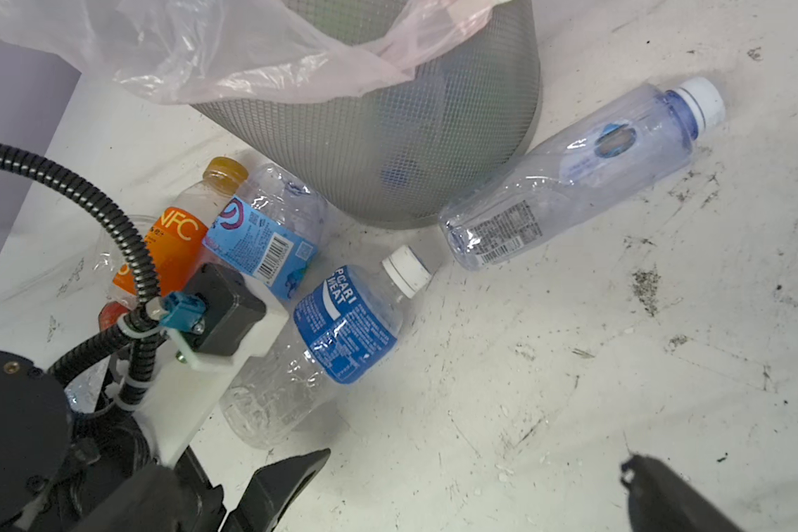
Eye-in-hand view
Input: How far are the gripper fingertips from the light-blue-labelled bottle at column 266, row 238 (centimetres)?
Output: 30.5 centimetres.
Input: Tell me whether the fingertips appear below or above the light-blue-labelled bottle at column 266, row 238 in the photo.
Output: Below.
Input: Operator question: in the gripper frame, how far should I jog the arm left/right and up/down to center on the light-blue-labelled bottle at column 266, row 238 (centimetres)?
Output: 9.9 centimetres left; 9.9 centimetres down.
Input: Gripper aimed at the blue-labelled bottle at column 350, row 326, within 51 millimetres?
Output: No.
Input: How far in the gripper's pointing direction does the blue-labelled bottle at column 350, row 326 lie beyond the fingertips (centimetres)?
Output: 17.8 centimetres.
